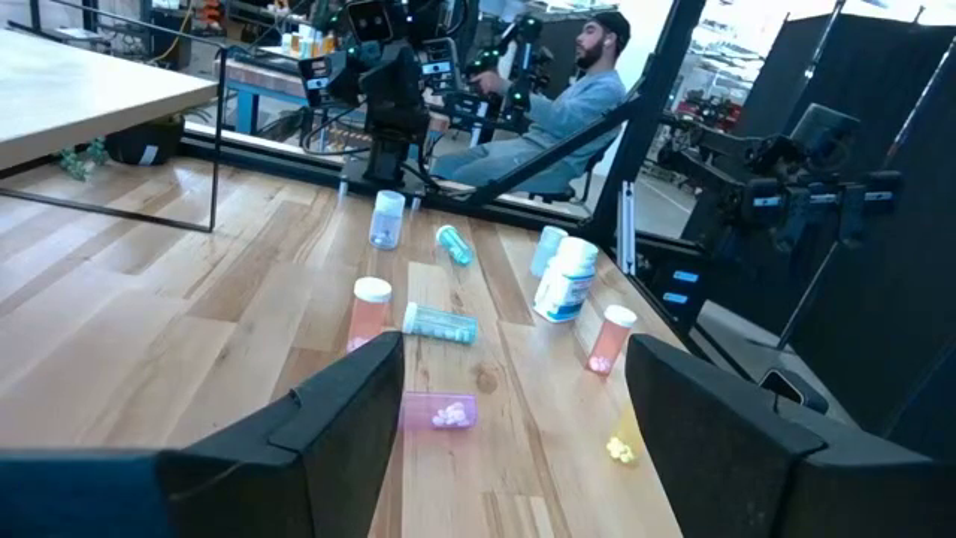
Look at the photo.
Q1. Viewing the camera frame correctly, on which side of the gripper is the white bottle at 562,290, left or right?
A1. Right

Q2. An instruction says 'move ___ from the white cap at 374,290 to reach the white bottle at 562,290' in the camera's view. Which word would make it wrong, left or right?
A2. Left

